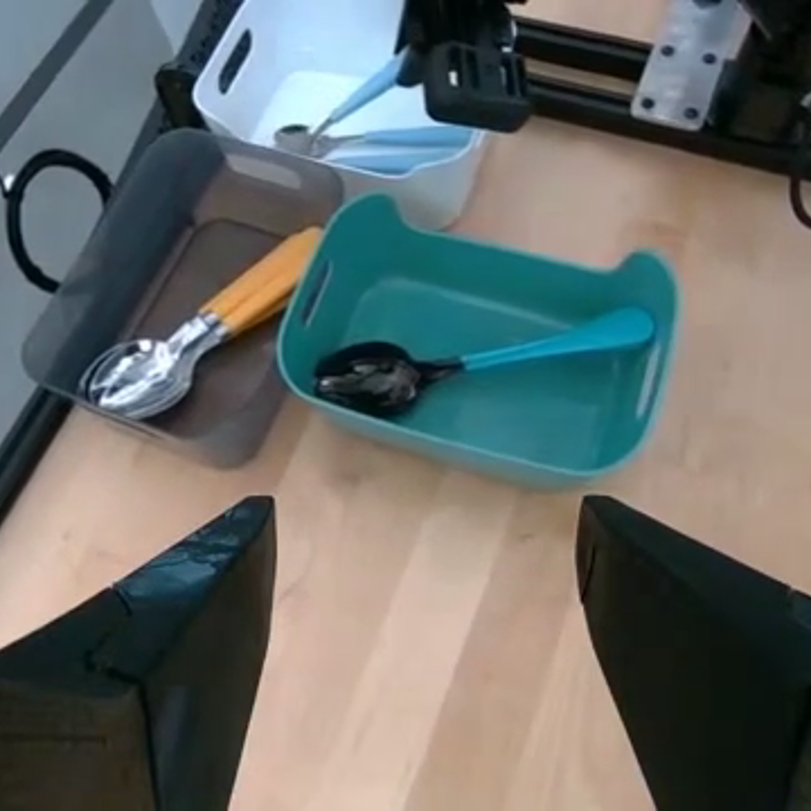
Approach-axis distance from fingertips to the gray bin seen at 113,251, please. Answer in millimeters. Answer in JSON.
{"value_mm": 390}

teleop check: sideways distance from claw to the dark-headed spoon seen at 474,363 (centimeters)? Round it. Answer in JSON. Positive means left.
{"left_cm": -6}

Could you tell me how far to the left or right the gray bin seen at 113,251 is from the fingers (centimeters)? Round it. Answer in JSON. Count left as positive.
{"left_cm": 17}

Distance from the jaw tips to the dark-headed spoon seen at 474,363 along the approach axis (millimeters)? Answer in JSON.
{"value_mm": 336}

